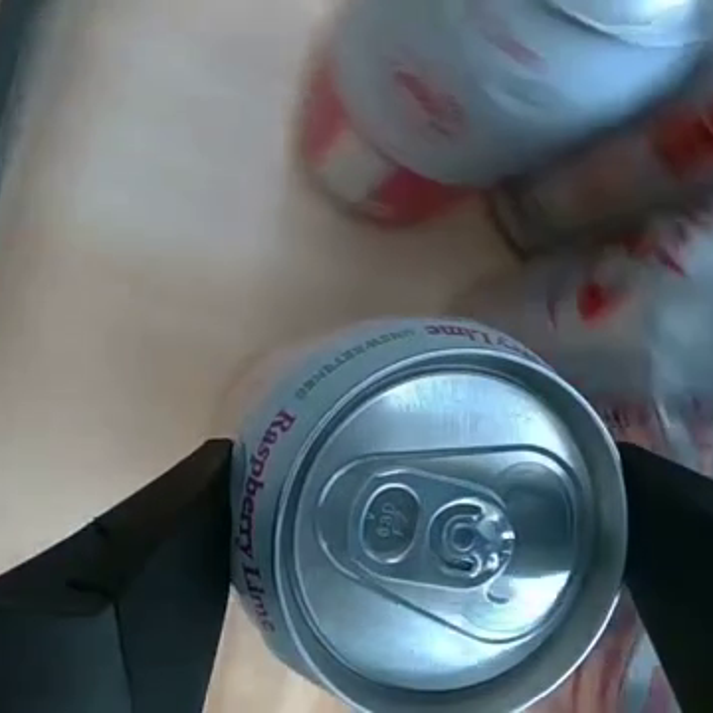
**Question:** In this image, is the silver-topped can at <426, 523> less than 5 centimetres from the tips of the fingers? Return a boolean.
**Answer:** True

